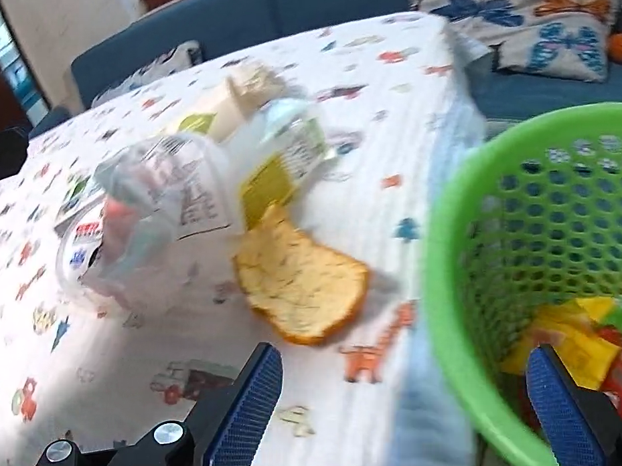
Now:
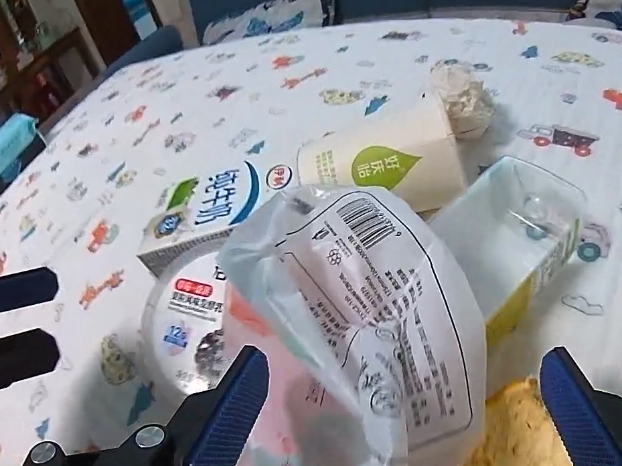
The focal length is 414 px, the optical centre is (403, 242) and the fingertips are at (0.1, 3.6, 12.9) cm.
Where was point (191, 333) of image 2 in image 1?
[86, 252]
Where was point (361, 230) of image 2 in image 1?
[170, 147]
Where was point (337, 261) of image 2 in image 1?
[158, 165]
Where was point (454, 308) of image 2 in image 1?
[218, 170]
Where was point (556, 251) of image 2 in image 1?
[300, 140]
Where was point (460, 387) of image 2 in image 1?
[220, 204]
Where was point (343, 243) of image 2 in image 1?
[161, 157]
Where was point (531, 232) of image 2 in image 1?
[280, 132]
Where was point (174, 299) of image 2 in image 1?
[76, 238]
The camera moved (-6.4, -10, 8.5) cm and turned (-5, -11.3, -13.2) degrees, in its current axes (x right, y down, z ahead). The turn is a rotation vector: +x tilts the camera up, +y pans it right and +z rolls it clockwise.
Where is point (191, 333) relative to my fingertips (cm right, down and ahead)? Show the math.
Same point in image 1: (86, 252)
Lens distortion: too large to triangulate
Depth ≈ 16.9 cm
Right of the camera ≈ -9.8 cm
Down from the camera ≈ 4.2 cm
Offset = (right, down, depth) − fingertips = (-9.8, 4.2, 16.9) − (0.1, 3.6, 12.9) = (-9.9, 0.6, 4.0) cm
Between the fingers? no
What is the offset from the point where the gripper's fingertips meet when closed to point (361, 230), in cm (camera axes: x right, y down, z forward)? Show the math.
Same point in image 1: (170, 147)
Lens distortion: too large to triangulate
Depth ≈ 15.2 cm
Right of the camera = (x − centre x) × depth / focal length = (361 − 403) × 15.2 / 414 = -1.5 cm
Down from the camera = (y − centre y) × depth / focal length = (230 − 242) × 15.2 / 414 = -0.4 cm
Offset = (right, down, depth) − fingertips = (-1.5, -0.4, 15.2) − (0.1, 3.6, 12.9) = (-1.6, -4.0, 2.3) cm
Between the fingers? no
